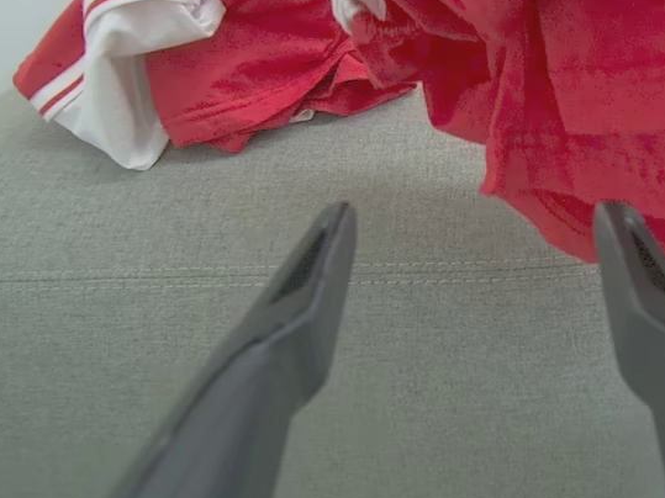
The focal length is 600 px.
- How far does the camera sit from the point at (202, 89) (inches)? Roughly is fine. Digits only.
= 13
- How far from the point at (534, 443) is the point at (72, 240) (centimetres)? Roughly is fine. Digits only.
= 26
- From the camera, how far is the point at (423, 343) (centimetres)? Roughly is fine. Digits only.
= 29
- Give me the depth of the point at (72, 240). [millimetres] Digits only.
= 348
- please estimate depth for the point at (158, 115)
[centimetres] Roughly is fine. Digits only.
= 35
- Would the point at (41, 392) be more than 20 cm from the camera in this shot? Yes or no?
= Yes
